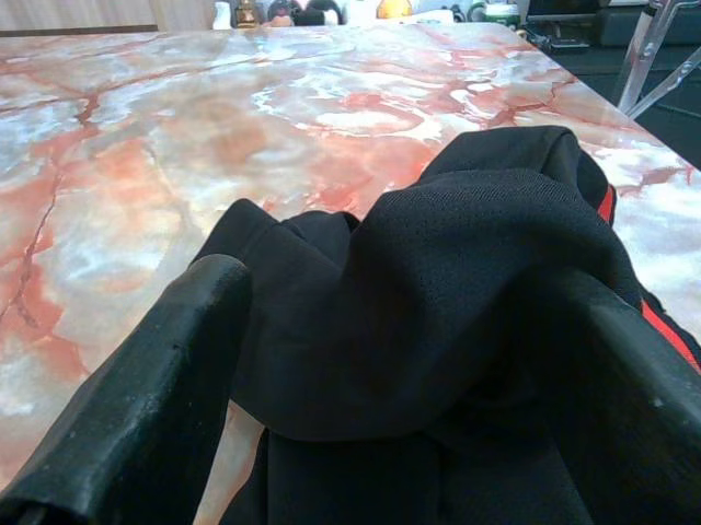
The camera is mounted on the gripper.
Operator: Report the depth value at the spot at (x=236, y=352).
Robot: 8.5cm
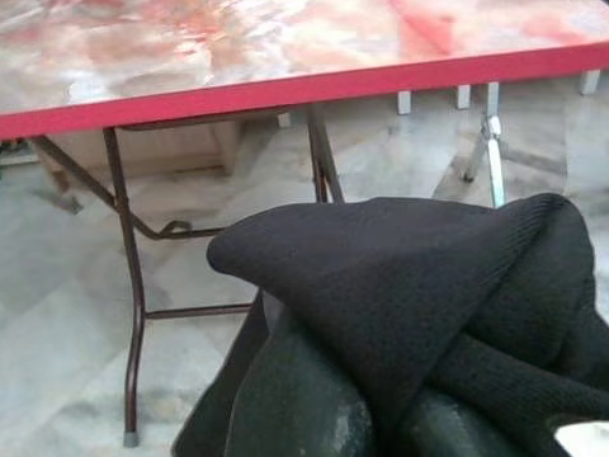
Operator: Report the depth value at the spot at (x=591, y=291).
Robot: 7.4cm
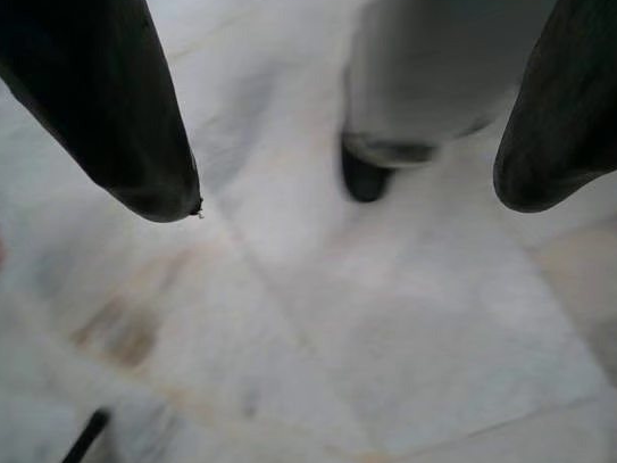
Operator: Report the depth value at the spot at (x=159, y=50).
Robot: 7.8cm
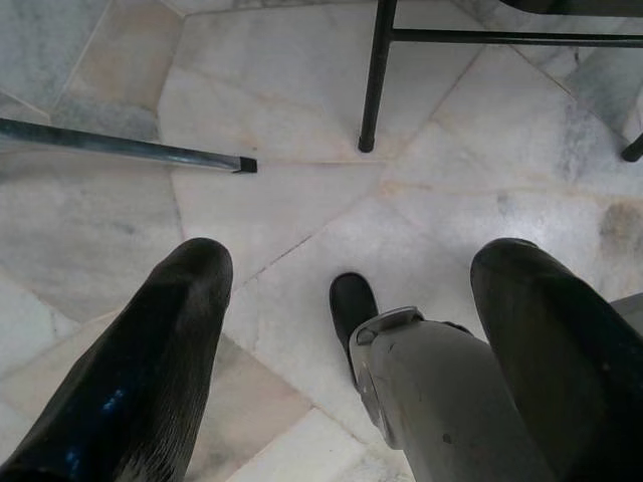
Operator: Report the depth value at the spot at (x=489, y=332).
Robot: 9.7cm
